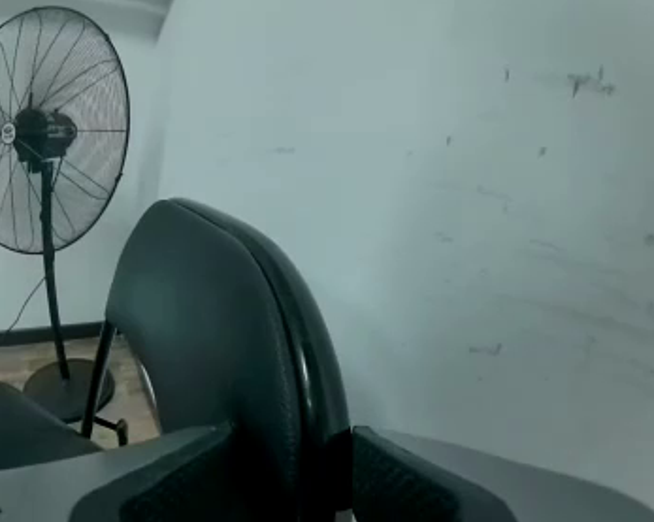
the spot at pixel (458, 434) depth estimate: 6.8 in
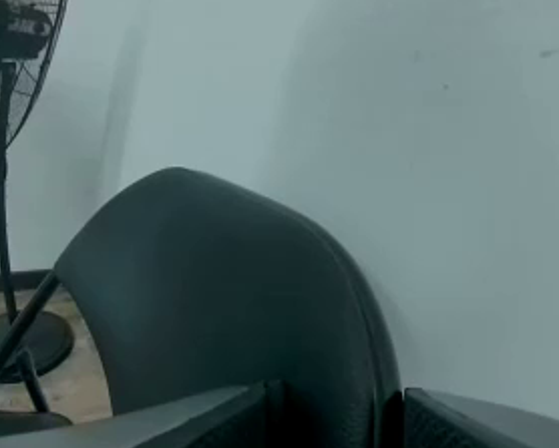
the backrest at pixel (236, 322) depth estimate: 5.2 in
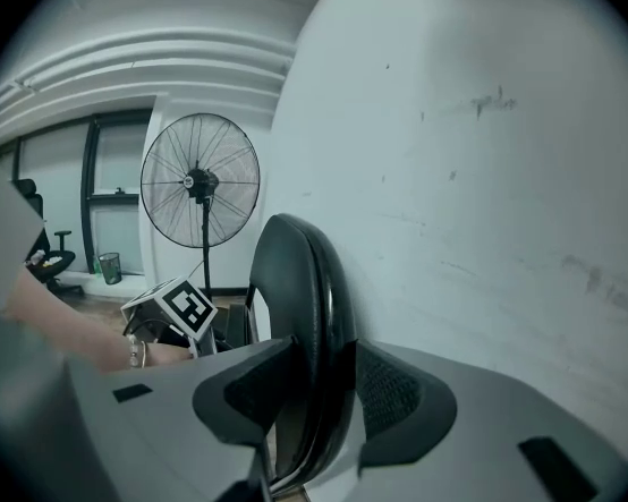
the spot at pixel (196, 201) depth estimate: 35.9 in
